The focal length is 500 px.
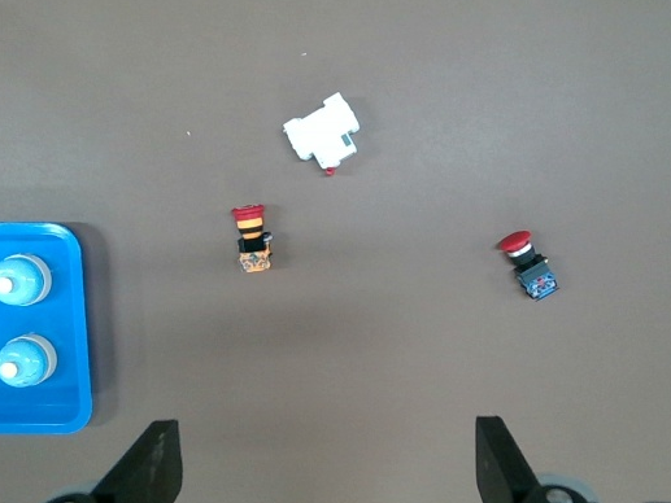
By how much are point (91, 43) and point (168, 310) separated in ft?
1.09

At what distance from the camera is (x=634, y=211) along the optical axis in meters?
0.58

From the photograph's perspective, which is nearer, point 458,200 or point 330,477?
point 458,200

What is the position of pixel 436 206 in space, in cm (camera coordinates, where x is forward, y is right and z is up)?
(59.6, 12.2, 5.4)

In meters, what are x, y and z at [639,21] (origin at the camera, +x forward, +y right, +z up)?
(0.549, 0.348, 0.264)

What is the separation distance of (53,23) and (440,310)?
0.57 metres

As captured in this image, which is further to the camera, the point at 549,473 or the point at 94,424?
the point at 94,424

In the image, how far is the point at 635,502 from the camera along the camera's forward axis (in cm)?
62.3

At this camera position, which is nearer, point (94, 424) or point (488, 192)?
point (488, 192)

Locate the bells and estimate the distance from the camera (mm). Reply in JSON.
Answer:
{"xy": [20, 279], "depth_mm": 608}

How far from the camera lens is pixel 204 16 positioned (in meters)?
0.59

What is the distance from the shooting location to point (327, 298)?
2.039ft

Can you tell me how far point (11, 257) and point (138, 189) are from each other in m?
0.17

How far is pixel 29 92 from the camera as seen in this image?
24.28 inches

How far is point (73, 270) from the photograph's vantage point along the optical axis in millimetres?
607

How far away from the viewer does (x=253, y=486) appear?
0.66 metres

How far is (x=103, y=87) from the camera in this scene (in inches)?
23.96
